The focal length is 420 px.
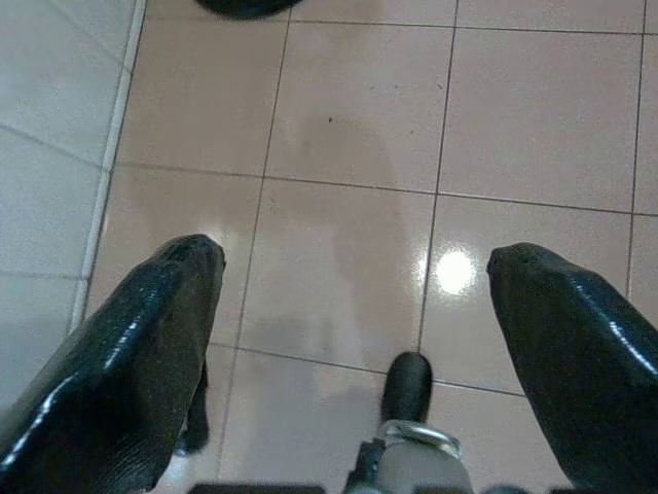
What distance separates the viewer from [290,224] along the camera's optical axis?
70.2 cm

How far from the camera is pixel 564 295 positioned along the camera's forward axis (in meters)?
0.072

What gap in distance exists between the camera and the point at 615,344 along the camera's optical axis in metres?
0.062

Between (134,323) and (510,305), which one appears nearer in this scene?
(134,323)

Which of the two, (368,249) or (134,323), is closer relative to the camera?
(134,323)

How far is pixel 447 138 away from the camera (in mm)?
684

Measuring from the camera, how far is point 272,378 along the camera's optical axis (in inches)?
26.57

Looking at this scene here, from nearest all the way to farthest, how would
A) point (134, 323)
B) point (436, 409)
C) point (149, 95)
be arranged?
point (134, 323) < point (436, 409) < point (149, 95)

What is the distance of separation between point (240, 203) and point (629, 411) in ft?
2.275

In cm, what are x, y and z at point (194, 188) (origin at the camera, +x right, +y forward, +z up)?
(-23.6, 73.3, 9.3)

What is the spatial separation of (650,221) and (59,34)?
3.119 feet

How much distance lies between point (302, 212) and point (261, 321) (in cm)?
19.3

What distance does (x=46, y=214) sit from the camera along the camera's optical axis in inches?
26.22

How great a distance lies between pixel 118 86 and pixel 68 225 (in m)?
0.274

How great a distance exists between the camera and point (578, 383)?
69mm

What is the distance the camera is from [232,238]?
2.339 ft

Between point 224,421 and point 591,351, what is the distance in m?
0.701

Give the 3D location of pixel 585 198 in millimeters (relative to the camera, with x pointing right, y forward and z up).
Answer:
(399, 643, 68)

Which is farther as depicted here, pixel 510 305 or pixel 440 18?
pixel 440 18

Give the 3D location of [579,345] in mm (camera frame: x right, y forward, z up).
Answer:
(41, 68, -17)

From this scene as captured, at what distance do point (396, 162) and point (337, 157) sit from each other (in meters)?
0.098

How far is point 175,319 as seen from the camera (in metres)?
0.071

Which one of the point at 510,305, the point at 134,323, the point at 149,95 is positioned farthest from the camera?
the point at 149,95
